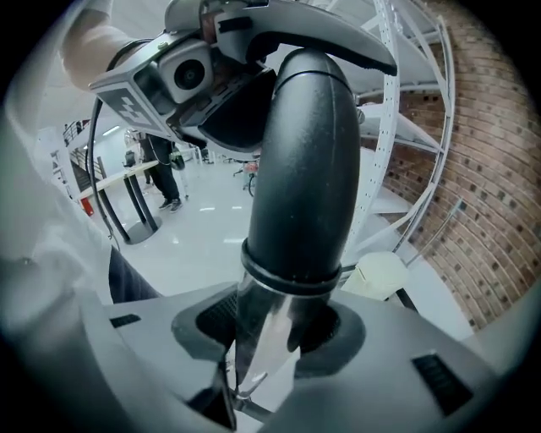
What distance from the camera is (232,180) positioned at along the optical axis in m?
2.82

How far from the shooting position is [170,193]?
5.614 ft

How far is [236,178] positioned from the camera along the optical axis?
2.93m

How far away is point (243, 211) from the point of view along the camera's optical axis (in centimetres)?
179.4

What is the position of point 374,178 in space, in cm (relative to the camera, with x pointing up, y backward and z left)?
(16.0, -39.4, -40.0)

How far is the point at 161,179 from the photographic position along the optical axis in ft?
4.98

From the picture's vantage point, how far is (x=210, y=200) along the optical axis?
2039 millimetres

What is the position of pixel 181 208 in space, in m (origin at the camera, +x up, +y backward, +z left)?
(0.194, -1.881, 1.455)

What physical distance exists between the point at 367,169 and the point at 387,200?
0.28 meters

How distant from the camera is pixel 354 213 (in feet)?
1.72

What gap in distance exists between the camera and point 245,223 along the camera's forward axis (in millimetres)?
1590

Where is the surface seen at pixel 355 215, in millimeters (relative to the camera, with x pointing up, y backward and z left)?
(22, -520, -395)

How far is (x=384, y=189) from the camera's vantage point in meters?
0.77
